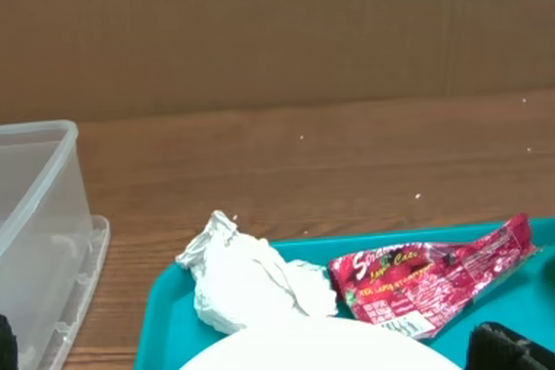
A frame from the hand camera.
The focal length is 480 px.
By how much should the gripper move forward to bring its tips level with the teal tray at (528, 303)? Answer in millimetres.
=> 162 mm.
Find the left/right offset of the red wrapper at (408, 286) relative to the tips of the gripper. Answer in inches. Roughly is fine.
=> 4 in right.
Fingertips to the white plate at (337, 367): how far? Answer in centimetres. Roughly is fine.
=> 18 cm.
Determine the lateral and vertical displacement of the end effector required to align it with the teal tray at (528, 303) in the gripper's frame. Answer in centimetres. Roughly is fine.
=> 18 cm right / 13 cm down.
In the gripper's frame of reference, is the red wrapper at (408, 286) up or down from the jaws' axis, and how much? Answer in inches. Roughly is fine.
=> 5 in down.
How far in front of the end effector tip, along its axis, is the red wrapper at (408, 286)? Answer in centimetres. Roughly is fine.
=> 17 cm.
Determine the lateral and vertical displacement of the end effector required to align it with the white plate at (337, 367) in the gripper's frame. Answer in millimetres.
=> 51 mm right / 135 mm down.
